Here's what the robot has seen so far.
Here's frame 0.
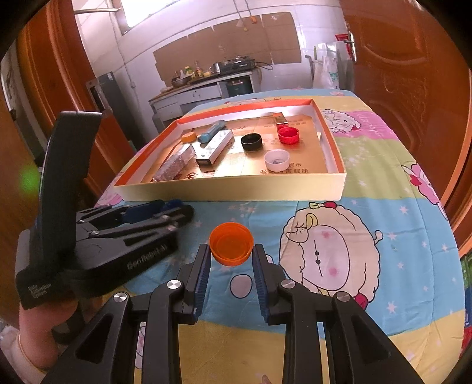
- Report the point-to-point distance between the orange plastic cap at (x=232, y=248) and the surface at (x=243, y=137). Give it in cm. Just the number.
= 18.0
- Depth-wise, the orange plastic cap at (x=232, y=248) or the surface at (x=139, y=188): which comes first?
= orange plastic cap at (x=232, y=248)
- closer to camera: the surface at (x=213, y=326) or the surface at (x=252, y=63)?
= surface at (x=213, y=326)
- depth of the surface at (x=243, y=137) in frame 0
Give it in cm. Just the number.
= 25.0
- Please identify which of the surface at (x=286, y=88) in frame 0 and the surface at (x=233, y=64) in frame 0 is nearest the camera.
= surface at (x=233, y=64) in frame 0
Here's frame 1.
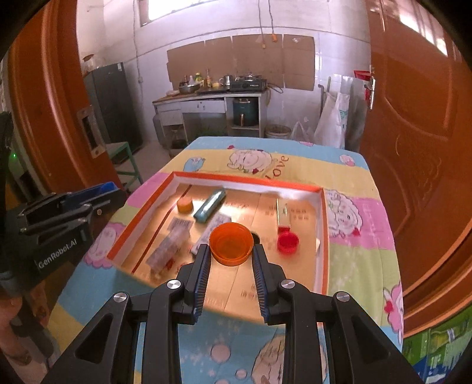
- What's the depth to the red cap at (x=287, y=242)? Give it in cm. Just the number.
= 23.9
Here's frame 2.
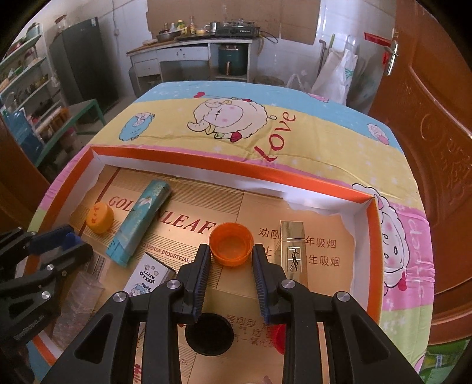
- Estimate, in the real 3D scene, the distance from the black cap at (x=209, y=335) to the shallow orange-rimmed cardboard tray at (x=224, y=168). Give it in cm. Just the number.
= 12.0
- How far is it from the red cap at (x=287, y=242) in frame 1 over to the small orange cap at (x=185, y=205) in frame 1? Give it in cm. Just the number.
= 17.8
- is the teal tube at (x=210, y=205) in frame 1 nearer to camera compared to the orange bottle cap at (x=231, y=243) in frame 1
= no
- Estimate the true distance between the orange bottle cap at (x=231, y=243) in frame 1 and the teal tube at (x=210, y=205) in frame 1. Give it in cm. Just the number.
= 18.5
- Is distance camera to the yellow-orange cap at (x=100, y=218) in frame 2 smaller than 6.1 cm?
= no
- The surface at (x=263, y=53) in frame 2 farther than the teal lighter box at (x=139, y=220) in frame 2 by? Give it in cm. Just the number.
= 115.3
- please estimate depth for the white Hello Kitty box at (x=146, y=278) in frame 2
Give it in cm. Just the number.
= 10.3
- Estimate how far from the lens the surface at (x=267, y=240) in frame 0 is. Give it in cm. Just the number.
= 14.7
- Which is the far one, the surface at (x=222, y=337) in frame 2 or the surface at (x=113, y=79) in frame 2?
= surface at (x=113, y=79) in frame 2
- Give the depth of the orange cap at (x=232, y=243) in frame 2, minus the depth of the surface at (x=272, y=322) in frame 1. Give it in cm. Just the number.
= 5.9
